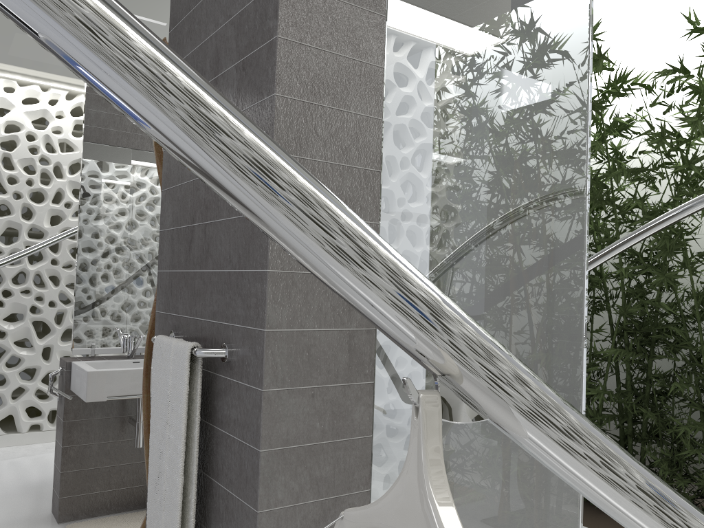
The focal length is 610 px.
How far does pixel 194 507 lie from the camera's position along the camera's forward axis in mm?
1515

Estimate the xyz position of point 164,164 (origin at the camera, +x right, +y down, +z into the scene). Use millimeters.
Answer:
(-620, -329, 2017)

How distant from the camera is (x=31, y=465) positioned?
13.7 feet

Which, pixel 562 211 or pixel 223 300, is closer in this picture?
pixel 223 300

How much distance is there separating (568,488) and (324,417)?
1.00 metres

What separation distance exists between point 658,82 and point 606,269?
1557mm

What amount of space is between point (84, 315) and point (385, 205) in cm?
247

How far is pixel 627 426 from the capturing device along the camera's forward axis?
440cm

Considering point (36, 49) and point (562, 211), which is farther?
point (36, 49)

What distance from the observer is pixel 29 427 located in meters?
5.27

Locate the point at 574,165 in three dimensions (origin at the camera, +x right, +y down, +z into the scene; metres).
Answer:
(0.73, -0.33, 2.01)

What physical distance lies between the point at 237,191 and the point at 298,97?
1.02m

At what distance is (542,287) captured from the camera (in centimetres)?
191

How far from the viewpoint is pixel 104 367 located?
3292mm

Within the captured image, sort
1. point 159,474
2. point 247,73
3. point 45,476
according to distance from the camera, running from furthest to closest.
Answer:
point 45,476
point 159,474
point 247,73

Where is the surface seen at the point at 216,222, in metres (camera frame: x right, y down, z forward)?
(-0.36, -0.11, 1.62)

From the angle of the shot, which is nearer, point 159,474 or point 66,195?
point 159,474

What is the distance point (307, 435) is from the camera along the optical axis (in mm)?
1418

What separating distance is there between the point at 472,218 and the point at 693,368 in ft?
10.4

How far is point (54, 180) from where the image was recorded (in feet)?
17.6

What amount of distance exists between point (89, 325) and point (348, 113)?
8.26 feet

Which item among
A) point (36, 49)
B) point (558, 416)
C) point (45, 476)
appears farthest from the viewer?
point (36, 49)

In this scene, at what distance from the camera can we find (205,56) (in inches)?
69.1
